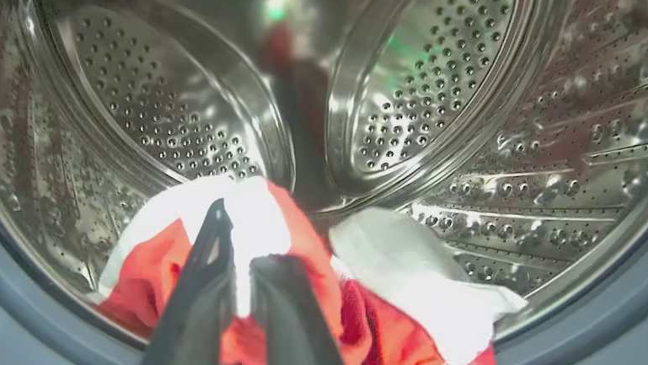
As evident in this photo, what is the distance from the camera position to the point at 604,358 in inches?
7.56

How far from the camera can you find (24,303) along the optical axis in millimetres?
175

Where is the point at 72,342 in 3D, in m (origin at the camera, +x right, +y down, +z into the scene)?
(-0.127, 0.083, 0.189)

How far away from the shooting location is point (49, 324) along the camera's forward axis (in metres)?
0.183

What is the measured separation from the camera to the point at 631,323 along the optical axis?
0.191 metres

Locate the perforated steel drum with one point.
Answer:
[175, 101]

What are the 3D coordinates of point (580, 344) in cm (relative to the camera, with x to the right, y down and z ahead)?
(11.2, 7.2, 20.4)

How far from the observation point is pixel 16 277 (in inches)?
6.97

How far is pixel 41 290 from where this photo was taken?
18.9cm

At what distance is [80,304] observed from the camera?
0.683 feet

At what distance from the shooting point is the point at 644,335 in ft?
0.600
